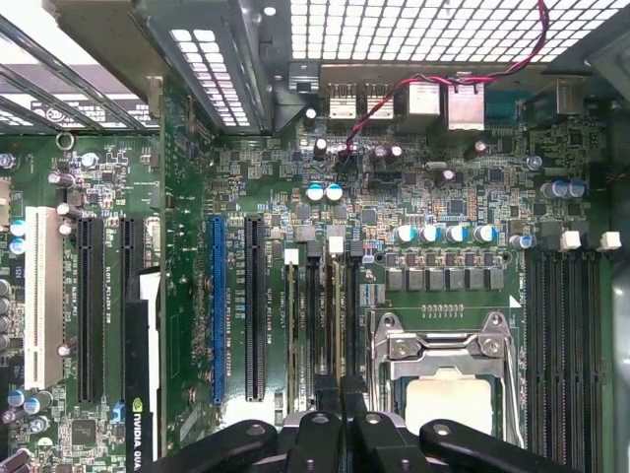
Input: Depth estimate for the spot at pixel x=305, y=346, please. (in mm) Number only.
Output: 196
Input: How far into the scene is the spot at pixel x=229, y=295, counting from the camera? (in mm) Number only.
Output: 197
Input: closer to camera: the spot at pixel x=353, y=434 or the spot at pixel x=34, y=395?
Output: spot at pixel x=353, y=434
Input: In this picture, how far from the camera is the spot at pixel x=426, y=327? (in mm) Number only.
Output: 200
Input: Give me the range from the camera to the spot at pixel x=33, y=210. (in mm) Number only.
Output: 180
